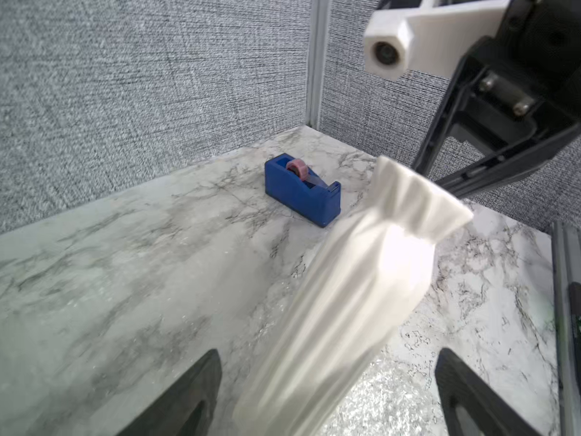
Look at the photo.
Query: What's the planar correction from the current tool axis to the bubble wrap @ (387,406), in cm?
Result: right: 7, down: 19
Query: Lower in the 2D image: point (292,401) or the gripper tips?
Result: point (292,401)
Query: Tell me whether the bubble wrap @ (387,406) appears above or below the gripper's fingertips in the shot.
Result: below
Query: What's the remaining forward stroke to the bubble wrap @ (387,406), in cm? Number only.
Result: 8
